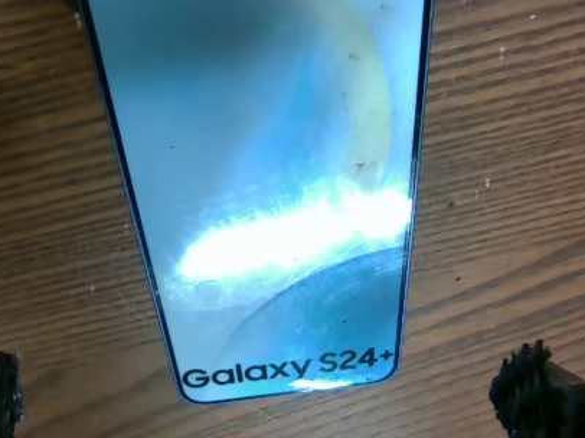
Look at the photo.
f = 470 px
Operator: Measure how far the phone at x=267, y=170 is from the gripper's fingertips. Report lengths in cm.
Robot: 5.1
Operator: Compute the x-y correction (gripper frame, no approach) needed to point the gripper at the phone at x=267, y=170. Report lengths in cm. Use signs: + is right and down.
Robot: [0.6, -3.0]
